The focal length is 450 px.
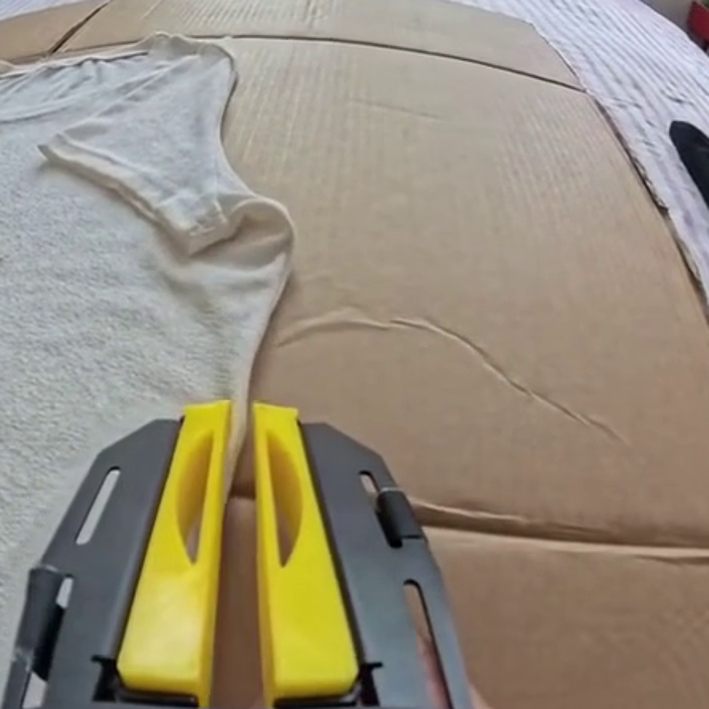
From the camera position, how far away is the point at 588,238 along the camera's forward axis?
44.5 centimetres

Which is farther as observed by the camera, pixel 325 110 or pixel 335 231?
pixel 325 110

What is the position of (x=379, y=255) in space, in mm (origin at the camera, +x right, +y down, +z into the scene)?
(23, -83, 382)

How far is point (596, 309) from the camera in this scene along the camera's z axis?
15.45 inches

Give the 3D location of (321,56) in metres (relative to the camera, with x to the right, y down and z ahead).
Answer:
(-0.026, -0.438, 0.594)

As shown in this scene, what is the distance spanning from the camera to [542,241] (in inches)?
16.83

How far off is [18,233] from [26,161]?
0.442ft

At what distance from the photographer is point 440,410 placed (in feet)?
1.031

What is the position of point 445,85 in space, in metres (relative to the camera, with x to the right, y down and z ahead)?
(0.143, -0.375, 0.584)

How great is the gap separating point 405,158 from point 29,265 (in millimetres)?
387

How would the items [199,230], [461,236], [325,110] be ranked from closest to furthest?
1. [199,230]
2. [461,236]
3. [325,110]

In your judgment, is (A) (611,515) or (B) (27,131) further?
(B) (27,131)

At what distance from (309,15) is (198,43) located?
0.259 metres

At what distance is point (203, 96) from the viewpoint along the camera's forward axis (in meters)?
0.479

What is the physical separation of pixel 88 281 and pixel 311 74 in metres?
0.430

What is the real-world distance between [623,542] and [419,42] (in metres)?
0.750

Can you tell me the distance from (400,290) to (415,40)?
56.8 cm

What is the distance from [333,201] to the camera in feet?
1.352

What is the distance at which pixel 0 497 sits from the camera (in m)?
0.223

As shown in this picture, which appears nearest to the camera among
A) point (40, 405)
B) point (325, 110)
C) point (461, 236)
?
point (40, 405)

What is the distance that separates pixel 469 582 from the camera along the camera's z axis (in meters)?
0.257

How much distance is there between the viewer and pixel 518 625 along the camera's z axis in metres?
0.247

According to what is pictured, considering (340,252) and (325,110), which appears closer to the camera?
(340,252)
